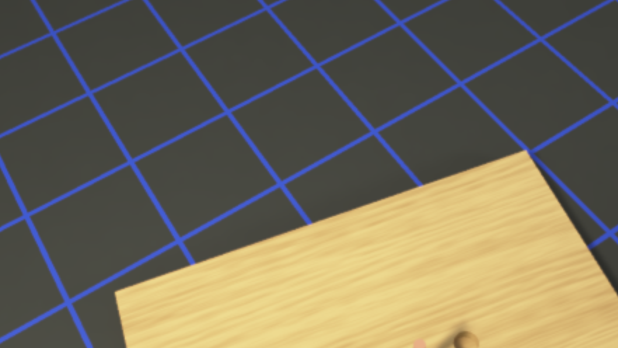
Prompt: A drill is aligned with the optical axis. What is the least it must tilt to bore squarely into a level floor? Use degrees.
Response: 35

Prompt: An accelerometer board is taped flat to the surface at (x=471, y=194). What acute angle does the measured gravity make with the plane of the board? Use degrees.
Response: 90

